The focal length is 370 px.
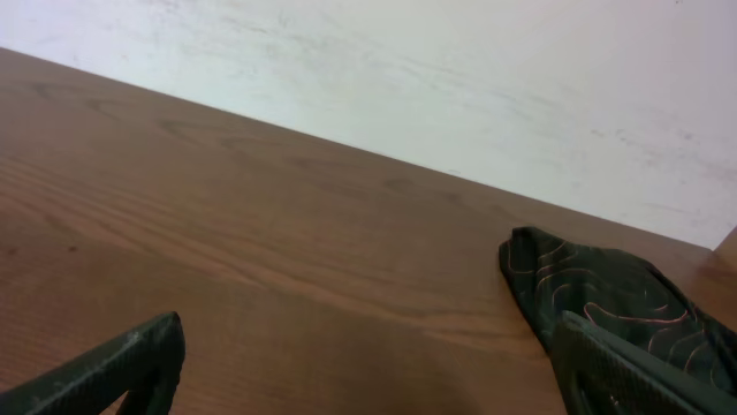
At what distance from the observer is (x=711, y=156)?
547 millimetres

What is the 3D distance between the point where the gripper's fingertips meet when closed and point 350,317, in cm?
22.9

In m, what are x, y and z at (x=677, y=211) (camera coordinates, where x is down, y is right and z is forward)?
(0.009, 0.502, 0.594)

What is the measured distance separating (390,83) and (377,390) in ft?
1.400

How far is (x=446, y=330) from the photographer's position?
32.8cm

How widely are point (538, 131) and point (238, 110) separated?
1.542 feet

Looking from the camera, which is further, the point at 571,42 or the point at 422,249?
the point at 571,42

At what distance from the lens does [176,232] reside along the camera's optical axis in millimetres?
351

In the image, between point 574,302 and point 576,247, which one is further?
point 576,247

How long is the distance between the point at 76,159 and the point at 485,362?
46.4 cm

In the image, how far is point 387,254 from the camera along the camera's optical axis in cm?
40.0

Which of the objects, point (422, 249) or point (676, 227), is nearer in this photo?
point (422, 249)

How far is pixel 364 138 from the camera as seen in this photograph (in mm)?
601

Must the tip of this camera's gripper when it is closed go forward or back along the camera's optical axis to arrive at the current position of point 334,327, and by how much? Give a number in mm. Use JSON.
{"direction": "forward", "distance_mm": 207}

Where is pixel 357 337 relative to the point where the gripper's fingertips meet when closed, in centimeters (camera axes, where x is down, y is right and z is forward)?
(7.0, -0.6, 20.5)

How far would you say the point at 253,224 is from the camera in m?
0.388

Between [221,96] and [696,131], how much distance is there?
713mm

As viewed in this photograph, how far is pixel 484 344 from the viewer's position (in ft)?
1.069

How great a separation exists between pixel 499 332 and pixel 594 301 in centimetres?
9.2

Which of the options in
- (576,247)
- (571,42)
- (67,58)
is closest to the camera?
(576,247)

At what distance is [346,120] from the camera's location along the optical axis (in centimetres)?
59.0

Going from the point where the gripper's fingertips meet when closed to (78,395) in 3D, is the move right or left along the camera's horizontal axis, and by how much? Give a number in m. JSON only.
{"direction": "left", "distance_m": 0.048}

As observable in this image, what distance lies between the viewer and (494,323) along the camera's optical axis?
13.77 inches

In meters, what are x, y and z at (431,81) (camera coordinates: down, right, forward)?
(-0.182, 0.097, 0.546)

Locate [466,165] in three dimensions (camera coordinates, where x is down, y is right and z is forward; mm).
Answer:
(-65, 164, 602)

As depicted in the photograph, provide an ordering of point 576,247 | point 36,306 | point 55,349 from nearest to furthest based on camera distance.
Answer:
1. point 55,349
2. point 36,306
3. point 576,247

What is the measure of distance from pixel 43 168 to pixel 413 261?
0.397 metres
